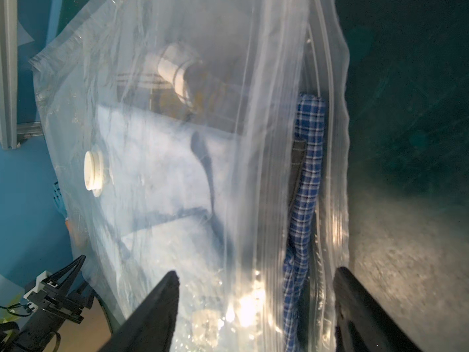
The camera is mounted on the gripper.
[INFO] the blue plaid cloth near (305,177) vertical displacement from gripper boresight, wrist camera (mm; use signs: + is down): -24
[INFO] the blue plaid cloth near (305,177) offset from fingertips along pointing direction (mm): 48
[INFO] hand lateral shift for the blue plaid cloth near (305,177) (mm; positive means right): 33
